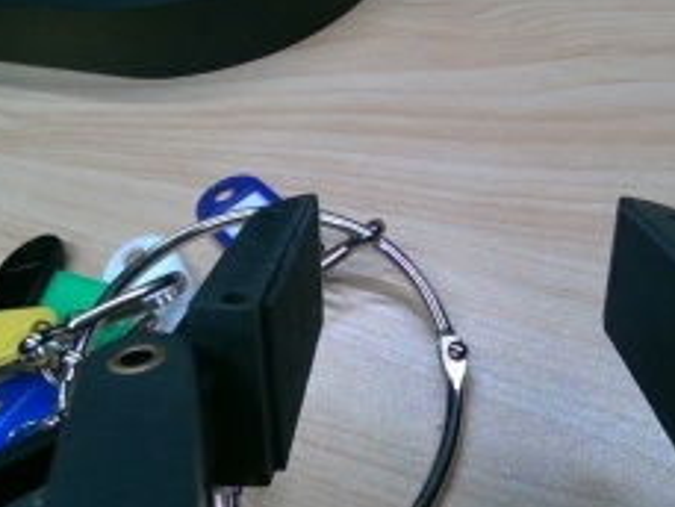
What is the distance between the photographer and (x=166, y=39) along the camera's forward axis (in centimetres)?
23.3

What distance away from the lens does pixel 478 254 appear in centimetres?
16.0

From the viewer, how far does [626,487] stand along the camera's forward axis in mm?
118

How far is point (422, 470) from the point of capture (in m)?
0.131

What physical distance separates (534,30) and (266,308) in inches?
7.06

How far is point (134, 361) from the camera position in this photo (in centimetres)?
7.3

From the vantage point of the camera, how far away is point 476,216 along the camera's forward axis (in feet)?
0.554

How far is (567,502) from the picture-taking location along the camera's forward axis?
120mm

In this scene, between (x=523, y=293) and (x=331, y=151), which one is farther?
(x=331, y=151)

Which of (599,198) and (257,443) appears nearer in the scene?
(257,443)

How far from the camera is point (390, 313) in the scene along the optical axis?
0.512 feet

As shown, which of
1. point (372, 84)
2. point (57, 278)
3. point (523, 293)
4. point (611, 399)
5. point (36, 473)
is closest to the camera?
point (36, 473)

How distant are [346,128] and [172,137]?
6.1 centimetres

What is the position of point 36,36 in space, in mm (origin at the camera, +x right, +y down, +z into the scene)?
(-115, -84, 258)

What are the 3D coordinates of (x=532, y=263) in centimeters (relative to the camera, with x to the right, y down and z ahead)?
(4.8, 0.3, 15.5)

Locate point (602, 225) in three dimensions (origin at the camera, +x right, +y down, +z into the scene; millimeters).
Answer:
(68, -7, 157)

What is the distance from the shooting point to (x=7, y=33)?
26.4cm

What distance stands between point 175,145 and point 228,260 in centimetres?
14.3

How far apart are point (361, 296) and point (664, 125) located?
100 millimetres

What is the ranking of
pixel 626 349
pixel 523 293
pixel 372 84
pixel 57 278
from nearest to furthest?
1. pixel 626 349
2. pixel 523 293
3. pixel 57 278
4. pixel 372 84

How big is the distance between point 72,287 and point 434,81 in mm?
125

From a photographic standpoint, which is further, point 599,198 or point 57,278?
point 57,278

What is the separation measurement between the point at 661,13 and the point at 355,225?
13.9 cm
